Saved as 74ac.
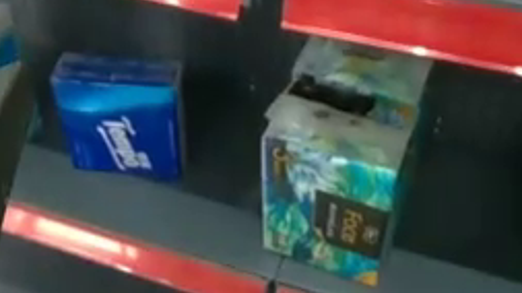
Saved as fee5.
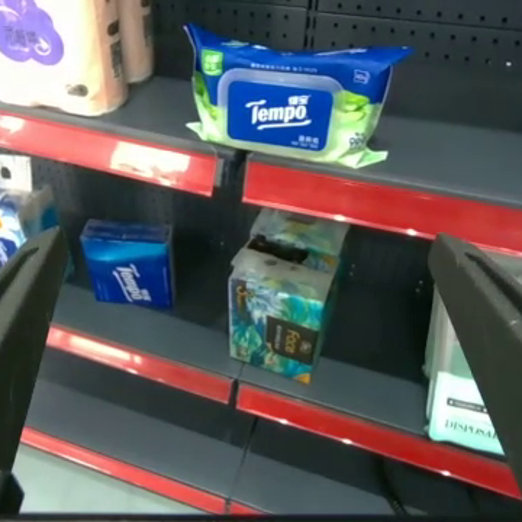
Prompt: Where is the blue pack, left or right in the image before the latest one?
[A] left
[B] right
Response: [A]

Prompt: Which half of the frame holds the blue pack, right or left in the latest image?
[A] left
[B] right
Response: [A]

